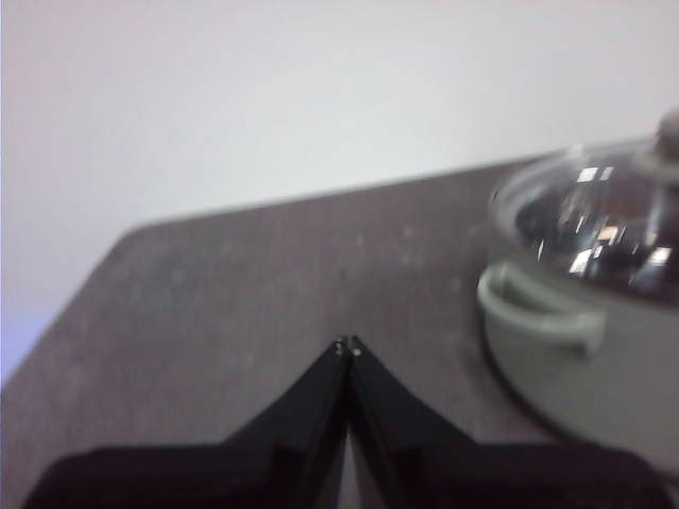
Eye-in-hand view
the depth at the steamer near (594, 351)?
Its depth is about 25.5 cm.
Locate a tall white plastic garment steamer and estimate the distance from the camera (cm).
I can't answer that: there isn't a tall white plastic garment steamer in the photo.
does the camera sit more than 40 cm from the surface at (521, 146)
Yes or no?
Yes
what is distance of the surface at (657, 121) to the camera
Close to 81.0 cm.
